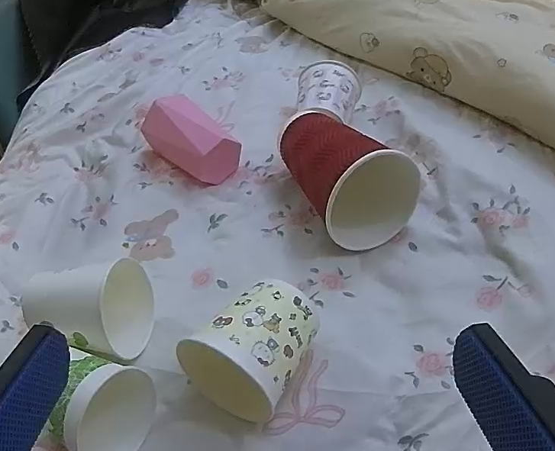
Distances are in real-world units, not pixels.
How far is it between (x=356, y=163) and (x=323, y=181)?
33mm

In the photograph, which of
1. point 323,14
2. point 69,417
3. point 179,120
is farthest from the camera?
point 323,14

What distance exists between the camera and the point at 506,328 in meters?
0.298

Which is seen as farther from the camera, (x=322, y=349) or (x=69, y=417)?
(x=322, y=349)

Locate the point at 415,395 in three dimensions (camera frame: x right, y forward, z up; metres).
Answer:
(0.088, 0.278, -0.109)

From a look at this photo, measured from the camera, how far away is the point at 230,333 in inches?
10.14

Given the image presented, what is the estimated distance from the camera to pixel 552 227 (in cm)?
34.1

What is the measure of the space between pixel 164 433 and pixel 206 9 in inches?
30.24

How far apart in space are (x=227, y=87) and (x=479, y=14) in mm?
329

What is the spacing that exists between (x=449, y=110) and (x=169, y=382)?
38.6 cm

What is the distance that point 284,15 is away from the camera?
0.679m

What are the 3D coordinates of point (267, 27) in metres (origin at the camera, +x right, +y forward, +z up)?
(-0.014, 0.704, 0.314)

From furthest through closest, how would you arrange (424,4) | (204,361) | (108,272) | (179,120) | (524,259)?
(424,4) → (179,120) → (524,259) → (108,272) → (204,361)

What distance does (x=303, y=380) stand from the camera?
294 mm

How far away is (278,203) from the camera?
426 millimetres

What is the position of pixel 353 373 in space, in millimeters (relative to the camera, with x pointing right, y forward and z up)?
(50, 295, -97)

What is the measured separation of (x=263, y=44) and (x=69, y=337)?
519 mm

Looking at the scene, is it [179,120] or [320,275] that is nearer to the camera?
[320,275]

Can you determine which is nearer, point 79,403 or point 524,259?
point 79,403

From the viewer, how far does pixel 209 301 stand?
1.156ft

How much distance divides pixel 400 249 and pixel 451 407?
5.61 inches

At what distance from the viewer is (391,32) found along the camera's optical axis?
51.3 centimetres

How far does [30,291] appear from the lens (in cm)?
30.8
